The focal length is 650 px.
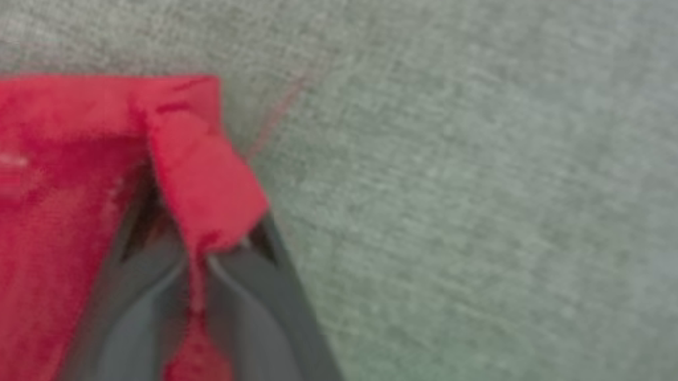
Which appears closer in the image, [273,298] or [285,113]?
[273,298]

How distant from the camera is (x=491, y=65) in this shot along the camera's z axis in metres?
0.11

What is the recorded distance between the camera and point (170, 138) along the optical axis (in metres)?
0.08

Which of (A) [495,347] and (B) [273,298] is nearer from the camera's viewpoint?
(B) [273,298]

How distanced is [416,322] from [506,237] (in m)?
0.02

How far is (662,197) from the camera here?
121 mm

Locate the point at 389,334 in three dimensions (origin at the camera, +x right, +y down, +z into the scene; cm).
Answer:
(0.7, 2.1, 10.5)

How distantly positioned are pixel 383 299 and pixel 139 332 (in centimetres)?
4.4

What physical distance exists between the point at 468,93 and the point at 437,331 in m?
0.04

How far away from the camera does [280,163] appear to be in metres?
0.10

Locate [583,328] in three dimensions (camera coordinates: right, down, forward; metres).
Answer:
(0.038, 0.022, 0.117)

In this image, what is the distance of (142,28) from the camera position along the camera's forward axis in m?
0.09

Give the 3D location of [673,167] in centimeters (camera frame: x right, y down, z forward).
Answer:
(5.4, -0.4, 12.1)

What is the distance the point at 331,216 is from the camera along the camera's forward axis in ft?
0.33

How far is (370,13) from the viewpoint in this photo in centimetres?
9.9

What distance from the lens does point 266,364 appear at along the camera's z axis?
2.66 inches

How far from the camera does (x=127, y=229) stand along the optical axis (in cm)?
8.0

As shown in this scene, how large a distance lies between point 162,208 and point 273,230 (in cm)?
1.5

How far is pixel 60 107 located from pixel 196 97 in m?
0.02
